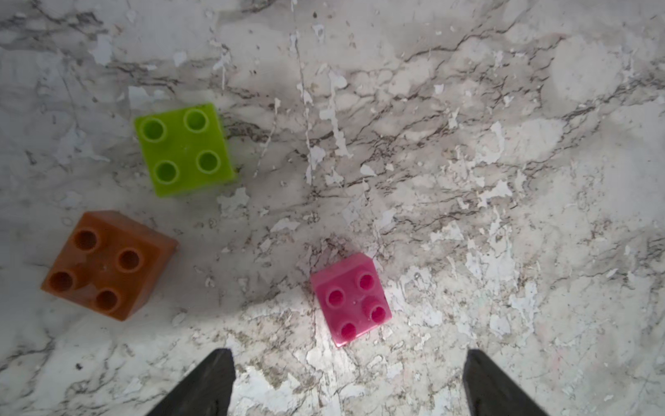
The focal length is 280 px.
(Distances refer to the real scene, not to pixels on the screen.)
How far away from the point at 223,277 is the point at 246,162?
2.22 inches

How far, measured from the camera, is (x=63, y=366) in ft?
0.435

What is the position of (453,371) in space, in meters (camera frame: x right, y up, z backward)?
(0.076, -0.096, -0.173)

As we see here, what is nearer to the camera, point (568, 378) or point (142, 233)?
point (142, 233)

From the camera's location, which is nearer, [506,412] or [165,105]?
[506,412]

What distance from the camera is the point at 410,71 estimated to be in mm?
163

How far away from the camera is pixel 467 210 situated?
0.566 feet

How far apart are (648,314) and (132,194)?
35.7 cm

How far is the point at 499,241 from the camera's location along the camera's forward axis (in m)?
0.178

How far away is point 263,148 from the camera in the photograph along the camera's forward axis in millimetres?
147

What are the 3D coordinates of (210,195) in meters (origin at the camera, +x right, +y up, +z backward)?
(-0.061, 0.006, -0.143)

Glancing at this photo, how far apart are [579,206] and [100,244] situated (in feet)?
0.913

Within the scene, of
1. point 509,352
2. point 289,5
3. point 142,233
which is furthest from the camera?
point 509,352

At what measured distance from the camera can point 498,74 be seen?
17.5 cm

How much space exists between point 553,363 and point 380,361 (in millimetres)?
130

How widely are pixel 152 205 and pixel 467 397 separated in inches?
5.96

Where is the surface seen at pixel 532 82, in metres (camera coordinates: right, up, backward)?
(0.135, 0.079, -0.180)

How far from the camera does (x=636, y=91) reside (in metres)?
0.199

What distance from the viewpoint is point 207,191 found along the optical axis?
0.143m

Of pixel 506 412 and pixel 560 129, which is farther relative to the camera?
pixel 560 129

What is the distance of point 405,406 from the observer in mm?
167

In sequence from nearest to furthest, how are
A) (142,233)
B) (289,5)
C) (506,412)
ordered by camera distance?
(506,412) → (142,233) → (289,5)
